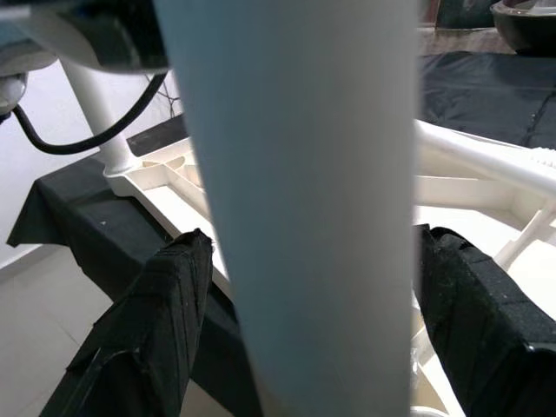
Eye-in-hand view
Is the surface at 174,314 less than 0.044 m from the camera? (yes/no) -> No
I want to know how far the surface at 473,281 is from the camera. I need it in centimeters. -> The surface at 473,281 sits about 7.2 cm away.
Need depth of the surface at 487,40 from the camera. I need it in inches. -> Estimated at 29.6 in.
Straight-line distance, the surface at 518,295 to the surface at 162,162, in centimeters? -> They're about 46.2 cm apart.
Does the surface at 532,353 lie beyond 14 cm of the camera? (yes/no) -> No
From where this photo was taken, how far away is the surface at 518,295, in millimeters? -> Estimated at 68 mm.
